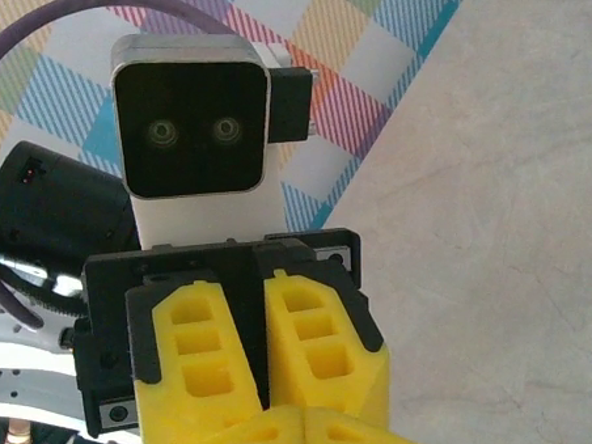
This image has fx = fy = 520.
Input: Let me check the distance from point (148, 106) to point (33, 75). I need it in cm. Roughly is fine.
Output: 59
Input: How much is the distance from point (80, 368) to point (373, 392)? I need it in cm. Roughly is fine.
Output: 9
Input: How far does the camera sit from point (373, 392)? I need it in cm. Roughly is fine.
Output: 11
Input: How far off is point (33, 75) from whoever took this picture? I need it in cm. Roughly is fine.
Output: 64
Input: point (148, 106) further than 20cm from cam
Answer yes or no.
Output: No.
